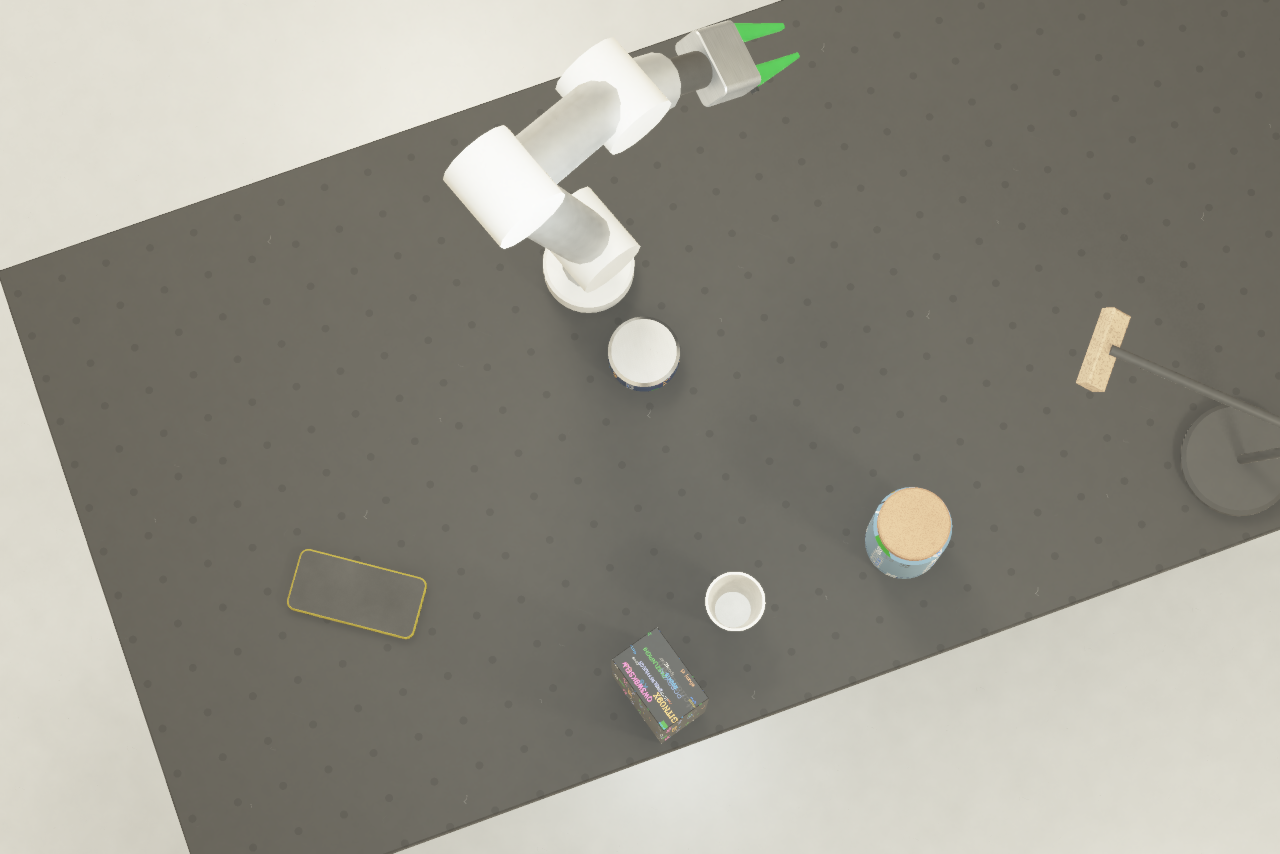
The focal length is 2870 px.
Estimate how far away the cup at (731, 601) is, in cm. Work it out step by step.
Real size ≈ 6.9 cm
Opposite edges: (705, 601), (764, 601)
Size in pixels = 764 - 705 = 59 px
Distance from the camera = focal length · real size / size in pixels = 2870 · 6.9 / 59 = 335.6 cm
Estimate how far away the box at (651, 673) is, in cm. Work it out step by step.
Real size ≈ 10.9 cm
Opposite edges: (631, 646), (687, 724)
Size in pixels = √((687 - 631)² + (724 - 646)²) = 96 px
Distance from the camera = focal length · real size / size in pixels = 2870 · 10.9 / 96 = 325.9 cm
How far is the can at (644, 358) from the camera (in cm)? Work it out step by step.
Real size ≈ 8.8 cm
Opposite edges: (644, 317), (644, 391)
Size in pixels = 391 - 317 = 74 px
Distance from the camera = focal length · real size / size in pixels = 2870 · 8.8 / 74 = 341.3 cm
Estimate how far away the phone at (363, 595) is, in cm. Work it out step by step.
Real size ≈ 15.4 cm
Opposite edges: (293, 577), (420, 610)
Size in pixels = √((420 - 293)² + (610 - 577)²) = 131 px
Distance from the camera = focal length · real size / size in pixels = 2870 · 15.4 / 131 = 337.4 cm
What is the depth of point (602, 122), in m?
2.92
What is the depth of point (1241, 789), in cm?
409.0
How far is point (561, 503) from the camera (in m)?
3.37
